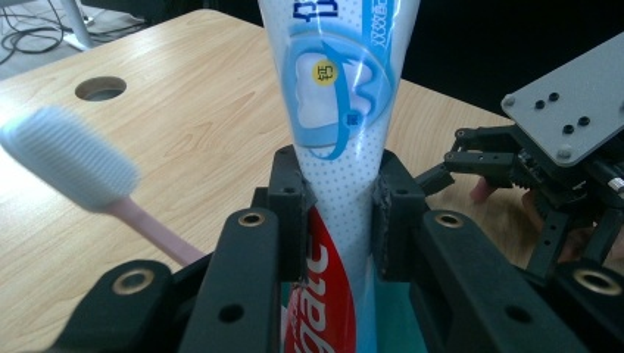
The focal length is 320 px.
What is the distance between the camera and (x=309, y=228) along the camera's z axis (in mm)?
91

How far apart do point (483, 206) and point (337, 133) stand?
0.260 metres

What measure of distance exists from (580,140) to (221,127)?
0.922 ft

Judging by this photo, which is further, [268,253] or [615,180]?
[615,180]

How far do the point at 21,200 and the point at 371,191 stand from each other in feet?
0.895

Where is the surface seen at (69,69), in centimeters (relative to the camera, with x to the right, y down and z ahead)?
(-27.4, -12.1, 36.0)

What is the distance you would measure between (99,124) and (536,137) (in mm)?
352

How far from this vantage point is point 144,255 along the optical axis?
0.710 ft

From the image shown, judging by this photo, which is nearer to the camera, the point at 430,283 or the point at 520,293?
the point at 520,293

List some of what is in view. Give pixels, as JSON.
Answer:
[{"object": "toothbrush", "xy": [72, 166]}, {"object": "toothpaste tube", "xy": [339, 111]}]

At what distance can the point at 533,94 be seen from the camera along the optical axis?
179 millimetres

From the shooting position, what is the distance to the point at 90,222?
229 millimetres

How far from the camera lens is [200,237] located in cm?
23.3

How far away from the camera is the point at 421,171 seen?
317 mm

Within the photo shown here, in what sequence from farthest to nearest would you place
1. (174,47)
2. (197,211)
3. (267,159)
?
(174,47) → (267,159) → (197,211)

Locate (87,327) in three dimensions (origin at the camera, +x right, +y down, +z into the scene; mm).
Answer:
(-34, 23, 49)

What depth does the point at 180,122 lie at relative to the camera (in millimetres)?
319

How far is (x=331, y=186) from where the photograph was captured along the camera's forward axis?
8.7 cm
